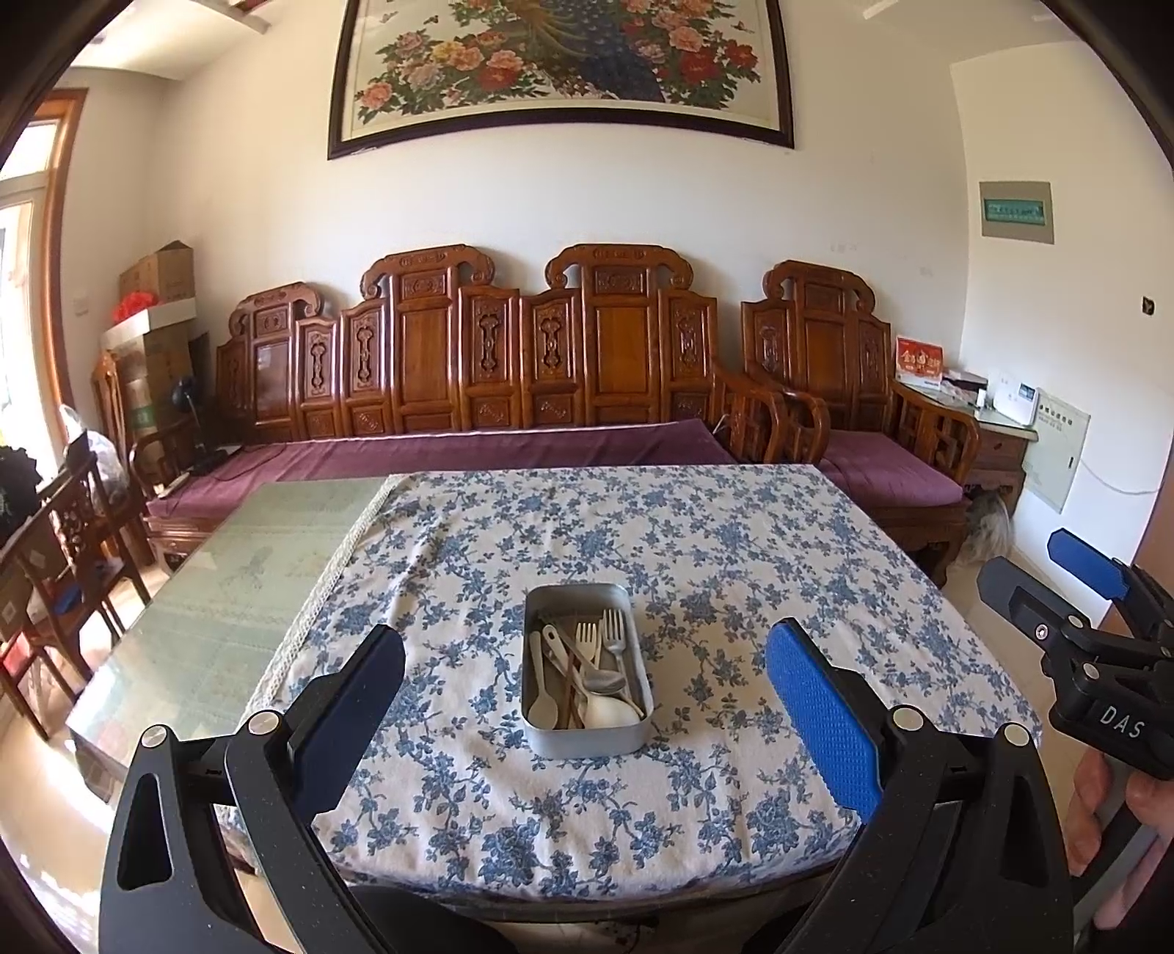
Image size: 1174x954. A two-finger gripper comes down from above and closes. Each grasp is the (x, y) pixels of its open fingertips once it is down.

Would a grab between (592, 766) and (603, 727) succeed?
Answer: Yes

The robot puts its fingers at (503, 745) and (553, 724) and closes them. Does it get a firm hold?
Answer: Yes

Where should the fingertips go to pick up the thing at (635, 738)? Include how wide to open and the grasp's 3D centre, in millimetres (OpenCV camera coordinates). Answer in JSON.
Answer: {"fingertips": [[588, 726], [624, 766]], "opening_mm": 56, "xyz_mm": [18, 228, 374]}

